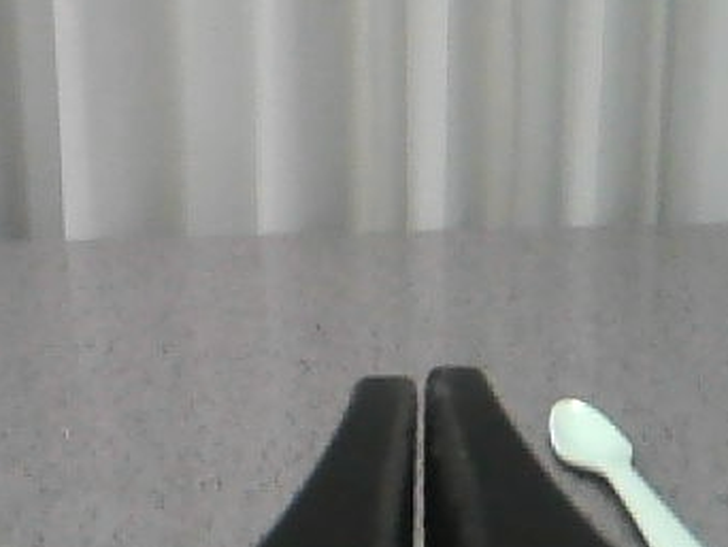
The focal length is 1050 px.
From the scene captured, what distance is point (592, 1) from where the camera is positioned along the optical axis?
774 millimetres

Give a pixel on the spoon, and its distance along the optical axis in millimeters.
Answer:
(654, 516), 404 millimeters

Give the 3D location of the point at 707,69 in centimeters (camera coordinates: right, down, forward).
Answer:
(27.3, -16.2, 81.5)

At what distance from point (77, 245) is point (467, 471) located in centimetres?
72.2

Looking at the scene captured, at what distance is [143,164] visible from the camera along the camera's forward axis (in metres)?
0.821

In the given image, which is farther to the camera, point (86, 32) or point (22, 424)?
point (86, 32)

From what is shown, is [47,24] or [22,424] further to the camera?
[47,24]

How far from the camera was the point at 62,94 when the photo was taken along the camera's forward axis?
767 mm

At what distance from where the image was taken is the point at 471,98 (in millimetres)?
807

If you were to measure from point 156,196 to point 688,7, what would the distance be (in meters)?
0.445

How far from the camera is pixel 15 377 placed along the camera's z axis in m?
0.561

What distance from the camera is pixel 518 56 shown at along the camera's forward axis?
2.691 ft

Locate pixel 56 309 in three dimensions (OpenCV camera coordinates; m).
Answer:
(-0.186, 0.021, 0.656)

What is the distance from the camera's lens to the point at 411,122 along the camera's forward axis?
0.804 metres

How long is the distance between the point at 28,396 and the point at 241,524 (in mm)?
169

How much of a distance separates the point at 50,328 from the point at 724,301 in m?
0.405

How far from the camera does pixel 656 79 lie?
828mm

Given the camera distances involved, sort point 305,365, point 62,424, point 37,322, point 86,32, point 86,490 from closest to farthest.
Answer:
point 86,490, point 62,424, point 305,365, point 37,322, point 86,32
